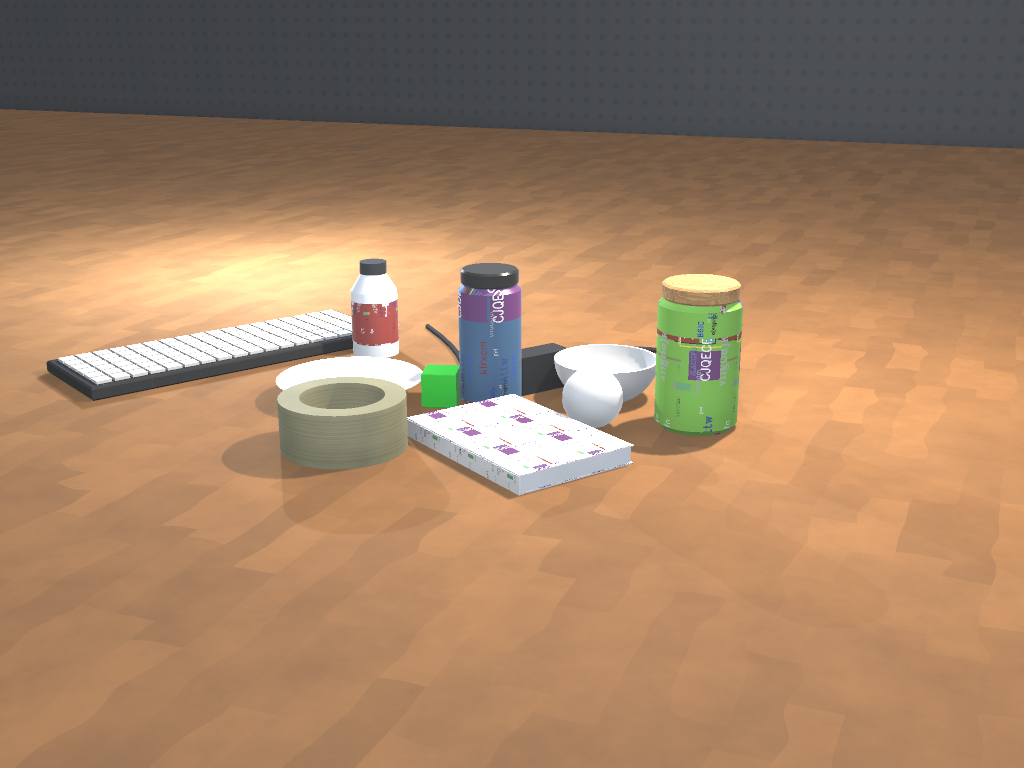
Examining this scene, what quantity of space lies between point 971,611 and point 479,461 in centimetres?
40.8

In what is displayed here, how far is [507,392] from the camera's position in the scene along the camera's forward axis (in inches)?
46.50

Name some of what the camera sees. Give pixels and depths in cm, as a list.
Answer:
- jar (489, 331): 115.7 cm

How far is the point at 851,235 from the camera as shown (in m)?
2.068

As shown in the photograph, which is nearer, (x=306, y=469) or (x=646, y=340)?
(x=306, y=469)

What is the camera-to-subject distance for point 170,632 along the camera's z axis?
0.767m

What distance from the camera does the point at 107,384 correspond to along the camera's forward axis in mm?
1223

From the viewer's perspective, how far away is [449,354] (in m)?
1.374

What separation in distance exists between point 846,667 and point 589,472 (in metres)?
0.340

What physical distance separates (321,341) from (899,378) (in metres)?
0.634

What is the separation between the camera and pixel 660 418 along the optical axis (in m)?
1.124

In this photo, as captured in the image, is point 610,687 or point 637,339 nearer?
point 610,687

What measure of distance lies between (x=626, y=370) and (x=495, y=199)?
4.184ft

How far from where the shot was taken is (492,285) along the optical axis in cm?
114.7

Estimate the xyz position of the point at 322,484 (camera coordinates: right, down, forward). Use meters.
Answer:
(-0.157, 0.083, 1.003)

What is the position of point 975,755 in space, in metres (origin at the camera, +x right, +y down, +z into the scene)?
(0.244, 0.196, 0.639)

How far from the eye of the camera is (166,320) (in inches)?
60.11

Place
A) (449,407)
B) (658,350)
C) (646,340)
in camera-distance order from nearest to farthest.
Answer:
(658,350), (449,407), (646,340)
